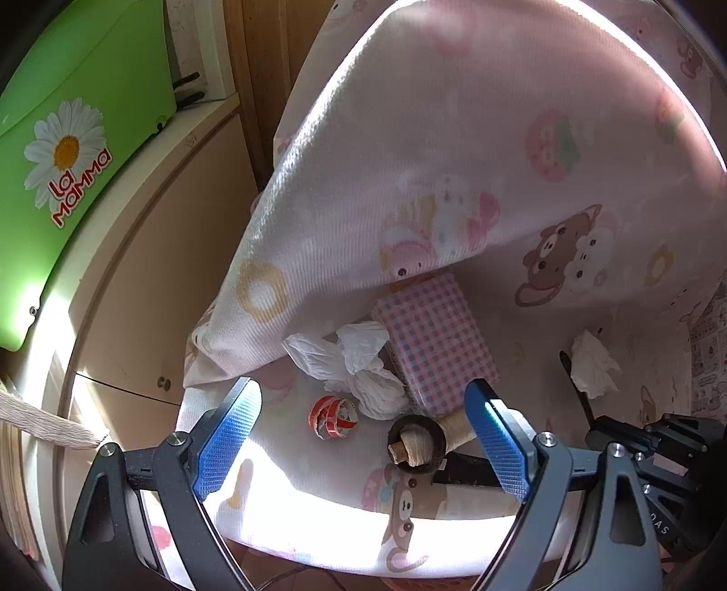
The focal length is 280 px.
(1) Quick one: point (446, 247) nearer the lens than the pink checked box at (433, 339)? Return a boolean.
Solution: True
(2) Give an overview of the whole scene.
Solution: A two-fingered gripper with blue pads reaches over a pale cloth printed with cartoon monkeys and strawberries, on which a checked box, crumpled tissues, a roll and a few other small items lie. Bright sunlight falls across part of the cloth. To the left are a cream-coloured curved cabinet and a green container with a daisy on it.
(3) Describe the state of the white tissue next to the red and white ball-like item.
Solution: It is crumpled up into a loose bunch.
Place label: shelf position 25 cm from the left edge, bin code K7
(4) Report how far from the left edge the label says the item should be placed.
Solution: 25 cm
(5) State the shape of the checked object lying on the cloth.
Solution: Rectangular, like a flat box
(6) Compute the depth of point (522, 121) in camera coordinates. (Unit: inches)
Solution: The distance from the camera to point (522, 121) comes out to 3.1 inches.
